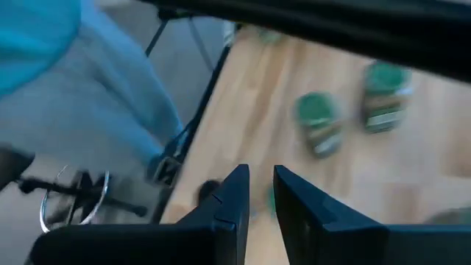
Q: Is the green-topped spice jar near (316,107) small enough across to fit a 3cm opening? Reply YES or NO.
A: NO
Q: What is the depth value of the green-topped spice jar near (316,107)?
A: Depth: 270mm.
